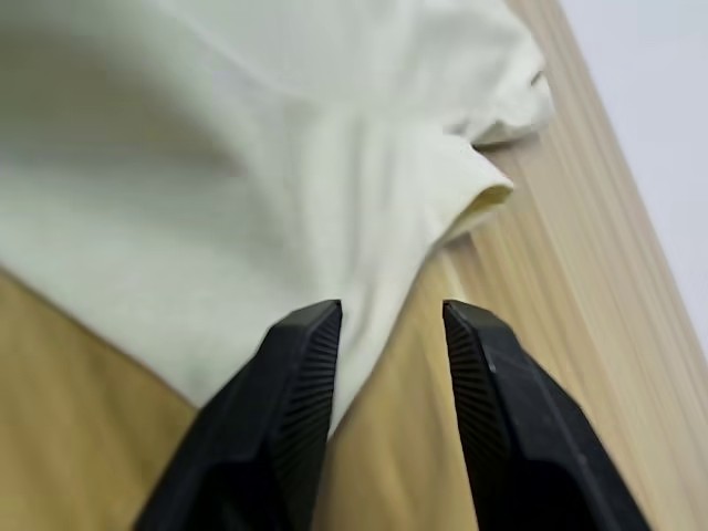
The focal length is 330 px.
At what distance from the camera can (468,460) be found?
0.071 metres

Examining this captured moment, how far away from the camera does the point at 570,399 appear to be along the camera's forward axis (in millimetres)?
61

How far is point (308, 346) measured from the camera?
6.8cm

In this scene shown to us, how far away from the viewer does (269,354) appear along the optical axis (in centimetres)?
6.5

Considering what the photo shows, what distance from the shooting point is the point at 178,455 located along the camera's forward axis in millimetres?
52

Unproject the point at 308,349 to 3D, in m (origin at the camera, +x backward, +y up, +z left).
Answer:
(-0.068, -0.013, 0.011)

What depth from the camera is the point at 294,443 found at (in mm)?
61

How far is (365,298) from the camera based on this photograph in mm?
113

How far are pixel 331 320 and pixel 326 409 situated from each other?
2.1 cm

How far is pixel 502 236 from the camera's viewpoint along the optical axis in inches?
7.53

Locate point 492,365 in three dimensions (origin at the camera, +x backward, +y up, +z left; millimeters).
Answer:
(-63, -15, -25)

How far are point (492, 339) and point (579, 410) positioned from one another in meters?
0.019

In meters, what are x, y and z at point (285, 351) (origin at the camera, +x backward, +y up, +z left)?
(-0.066, -0.013, 0.015)

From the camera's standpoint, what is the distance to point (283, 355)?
65mm
